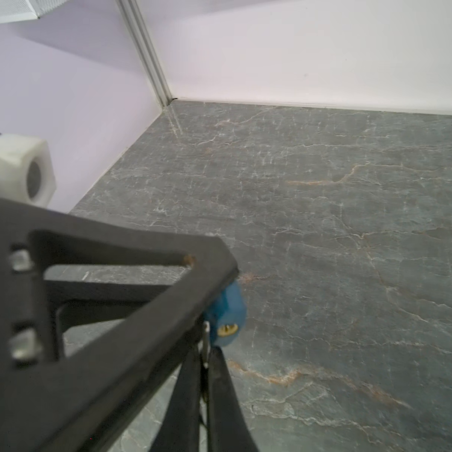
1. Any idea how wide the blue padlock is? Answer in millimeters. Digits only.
15
